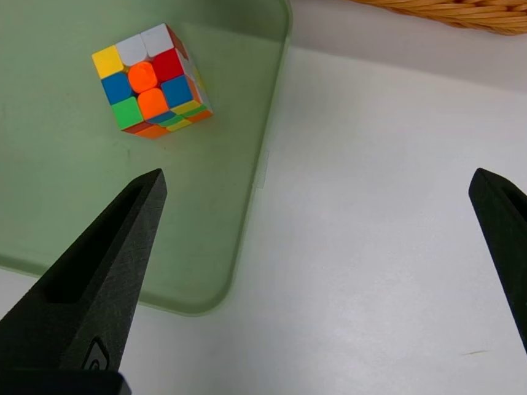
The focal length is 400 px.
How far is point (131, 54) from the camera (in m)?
0.26
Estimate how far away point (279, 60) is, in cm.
31.4
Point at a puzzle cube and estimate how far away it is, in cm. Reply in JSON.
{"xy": [148, 75], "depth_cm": 26.2}
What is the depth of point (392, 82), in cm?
31.2
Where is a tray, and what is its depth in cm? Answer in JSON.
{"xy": [15, 29], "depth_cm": 32.5}
